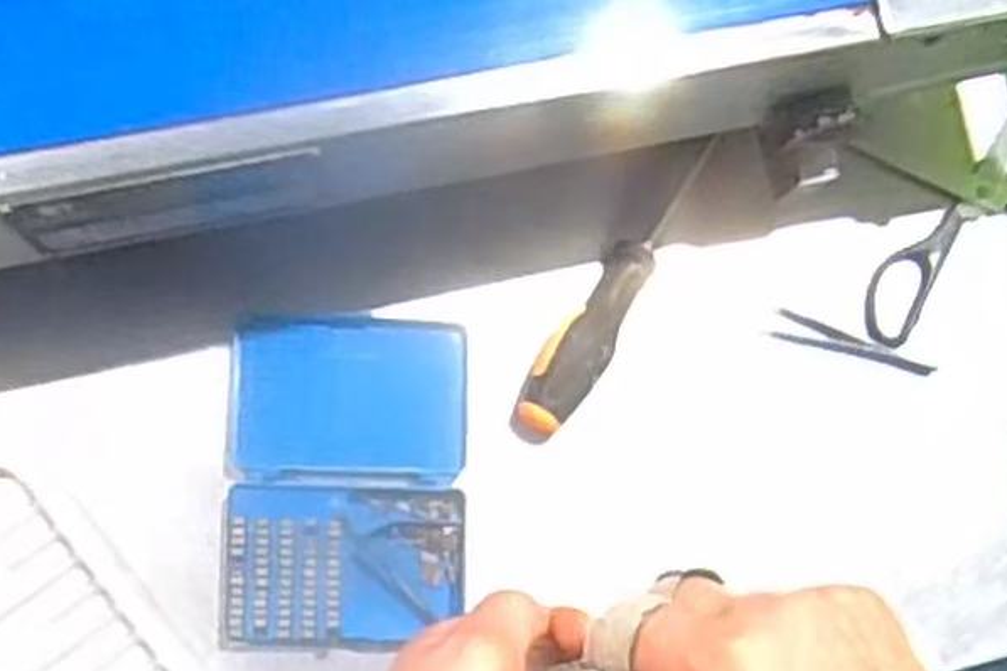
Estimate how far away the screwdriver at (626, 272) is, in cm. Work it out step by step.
Opposite edges: (690, 142), (528, 442)
Actual size parallel to the image plane: about 15.8 cm
Apparent size = sqrt((690 - 528)^2 + (442 - 142)^2) = 341 px
Focal length: about 1240 px
Distance = focal length * actual size / apparent size = 1240 * 15.8 / 341 = 57.5 cm
